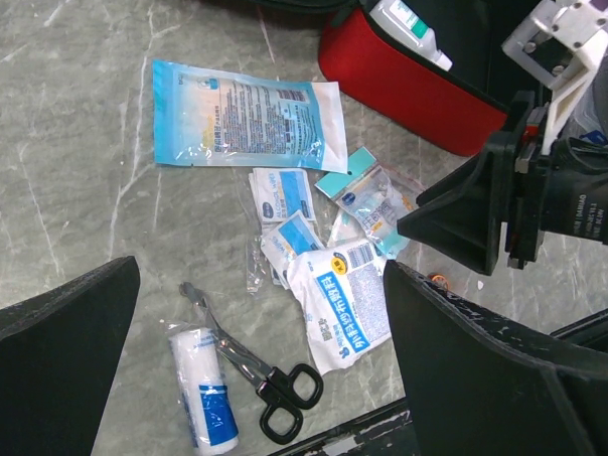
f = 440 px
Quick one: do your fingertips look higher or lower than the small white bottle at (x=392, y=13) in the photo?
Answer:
Lower.
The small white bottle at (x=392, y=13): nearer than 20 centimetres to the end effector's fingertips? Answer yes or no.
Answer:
No.
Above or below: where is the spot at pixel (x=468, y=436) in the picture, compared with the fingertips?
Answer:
Below.
